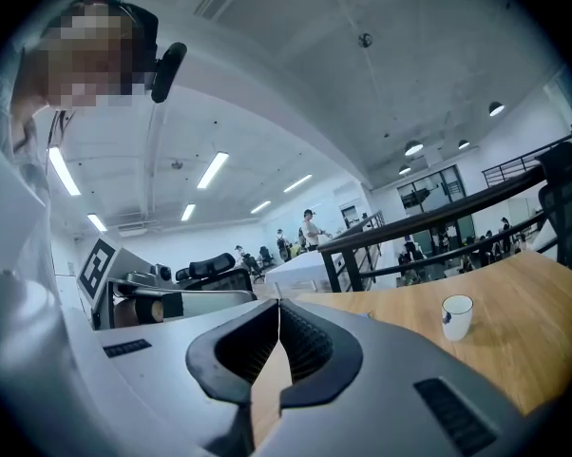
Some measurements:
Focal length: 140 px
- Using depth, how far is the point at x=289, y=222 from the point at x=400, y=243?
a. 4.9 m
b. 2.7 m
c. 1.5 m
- a
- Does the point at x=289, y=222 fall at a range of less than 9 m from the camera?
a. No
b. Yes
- b
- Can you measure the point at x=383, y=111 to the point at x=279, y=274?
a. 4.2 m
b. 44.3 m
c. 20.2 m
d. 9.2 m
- a
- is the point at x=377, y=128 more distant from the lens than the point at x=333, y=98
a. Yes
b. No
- a
